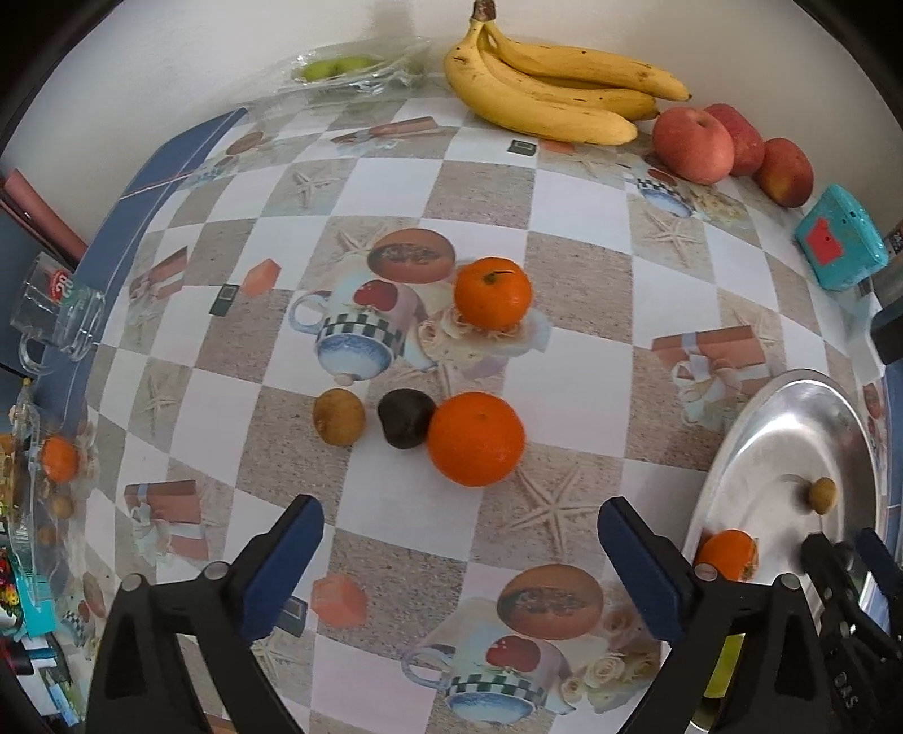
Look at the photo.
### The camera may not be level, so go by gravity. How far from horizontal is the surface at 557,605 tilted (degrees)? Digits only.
1

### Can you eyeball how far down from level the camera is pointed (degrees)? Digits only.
71

